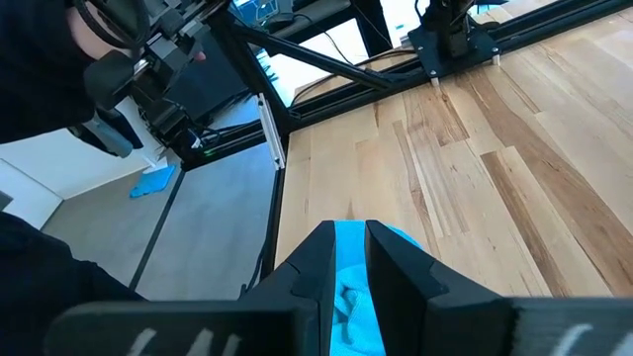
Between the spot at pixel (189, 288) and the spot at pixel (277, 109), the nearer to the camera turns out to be the spot at pixel (277, 109).
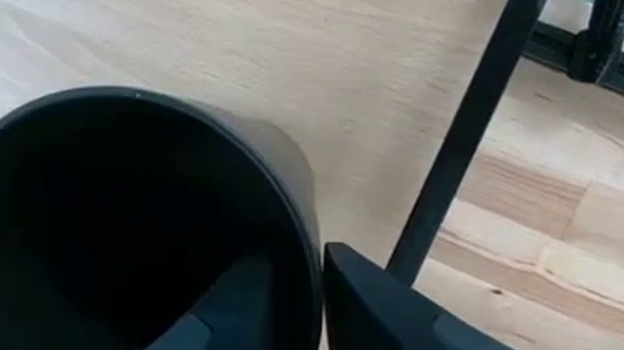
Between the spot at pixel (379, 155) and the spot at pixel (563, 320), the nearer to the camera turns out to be the spot at pixel (379, 155).
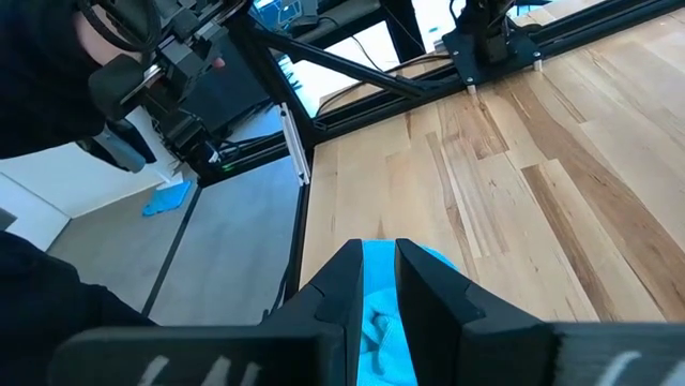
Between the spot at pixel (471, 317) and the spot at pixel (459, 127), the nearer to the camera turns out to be the spot at pixel (471, 317).
